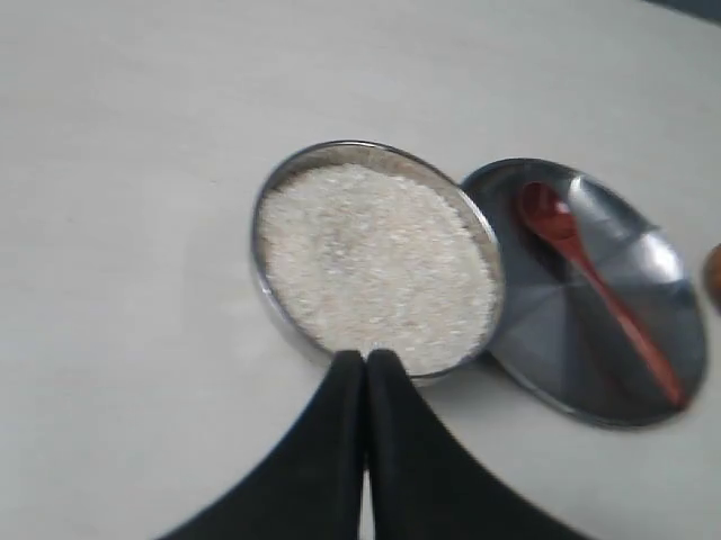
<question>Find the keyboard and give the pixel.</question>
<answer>This photo doesn't show any keyboard.</answer>
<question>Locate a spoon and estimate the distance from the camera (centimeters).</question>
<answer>(608,302), 39.2 centimeters</answer>
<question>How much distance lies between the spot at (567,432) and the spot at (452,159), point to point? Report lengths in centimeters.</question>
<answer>20.7 centimeters.</answer>
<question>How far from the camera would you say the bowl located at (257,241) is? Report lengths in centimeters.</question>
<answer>26.2 centimeters.</answer>
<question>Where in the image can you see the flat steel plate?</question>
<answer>(648,253)</answer>
